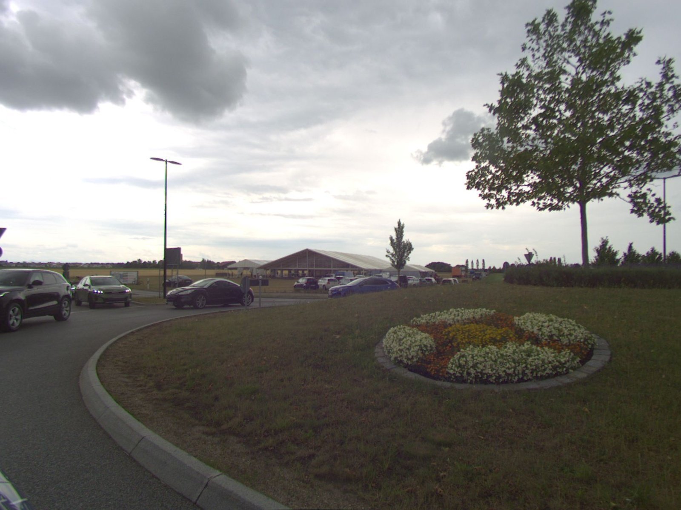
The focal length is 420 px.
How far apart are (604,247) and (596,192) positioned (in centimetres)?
4095

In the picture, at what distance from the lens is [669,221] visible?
9.74 meters

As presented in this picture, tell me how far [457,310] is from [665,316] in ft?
9.43

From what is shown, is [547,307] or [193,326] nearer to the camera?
[547,307]

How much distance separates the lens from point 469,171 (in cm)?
1189

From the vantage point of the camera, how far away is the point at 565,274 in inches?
411

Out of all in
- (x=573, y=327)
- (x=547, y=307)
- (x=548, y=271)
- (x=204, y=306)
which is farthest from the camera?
(x=204, y=306)

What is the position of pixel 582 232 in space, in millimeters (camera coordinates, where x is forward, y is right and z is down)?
(11806, 6531, -593)

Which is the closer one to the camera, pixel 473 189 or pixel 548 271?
pixel 548 271

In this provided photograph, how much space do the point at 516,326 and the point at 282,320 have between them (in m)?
4.92

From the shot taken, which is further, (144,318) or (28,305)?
(144,318)

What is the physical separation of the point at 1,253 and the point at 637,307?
2247cm

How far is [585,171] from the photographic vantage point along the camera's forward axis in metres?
12.0

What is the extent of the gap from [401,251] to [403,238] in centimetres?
113

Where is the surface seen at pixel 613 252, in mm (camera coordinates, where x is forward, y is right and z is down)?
(45003, 27923, -266)

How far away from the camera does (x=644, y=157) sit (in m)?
10.4

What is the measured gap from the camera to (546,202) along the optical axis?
13.0m

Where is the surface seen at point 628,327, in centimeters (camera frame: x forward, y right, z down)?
(583, 382, 93)

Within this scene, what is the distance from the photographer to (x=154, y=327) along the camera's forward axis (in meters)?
11.1

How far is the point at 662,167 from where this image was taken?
1023 cm

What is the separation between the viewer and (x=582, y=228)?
11.8m

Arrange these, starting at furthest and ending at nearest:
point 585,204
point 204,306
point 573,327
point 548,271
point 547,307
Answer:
1. point 204,306
2. point 585,204
3. point 548,271
4. point 547,307
5. point 573,327

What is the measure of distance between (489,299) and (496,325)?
2673mm
